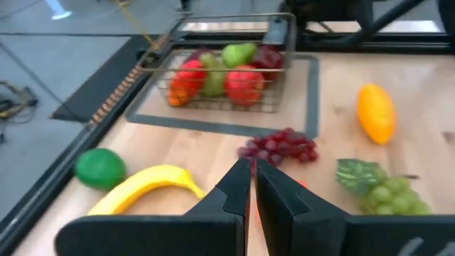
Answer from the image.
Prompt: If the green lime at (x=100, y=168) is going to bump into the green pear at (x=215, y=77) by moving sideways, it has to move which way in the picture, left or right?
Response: Right.

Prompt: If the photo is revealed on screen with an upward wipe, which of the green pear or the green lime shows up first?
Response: The green lime.

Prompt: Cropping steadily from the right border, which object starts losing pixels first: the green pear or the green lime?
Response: The green pear.

